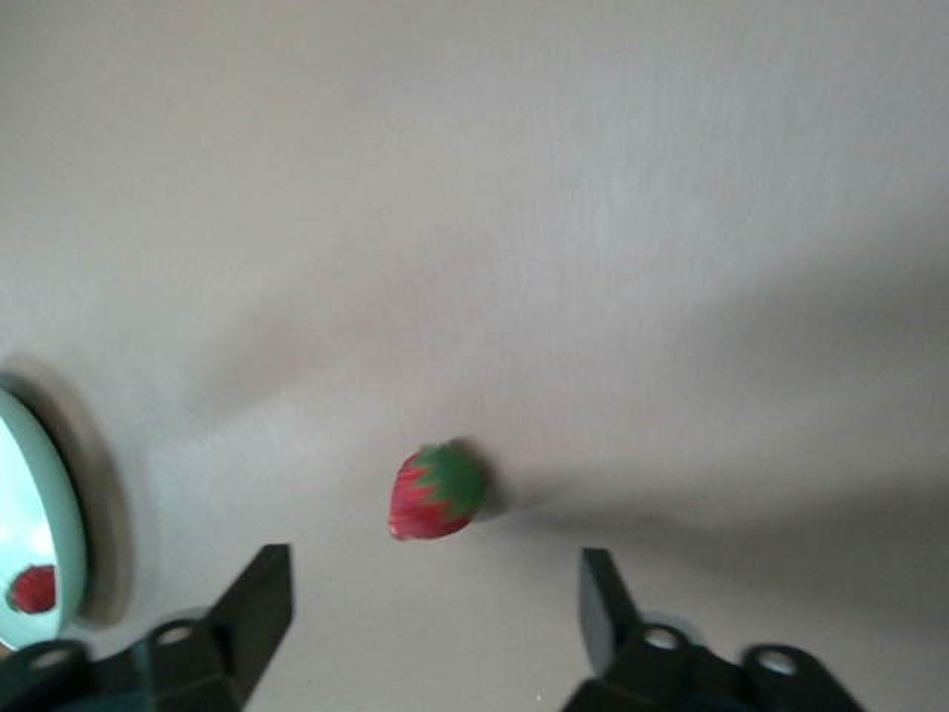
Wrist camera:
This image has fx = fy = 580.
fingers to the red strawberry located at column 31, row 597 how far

36.6cm

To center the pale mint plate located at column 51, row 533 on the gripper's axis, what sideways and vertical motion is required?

23.5cm left / 6.0cm down

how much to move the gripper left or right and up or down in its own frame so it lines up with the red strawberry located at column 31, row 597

28.1cm left / 12.1cm down

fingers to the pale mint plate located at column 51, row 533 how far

29.1cm

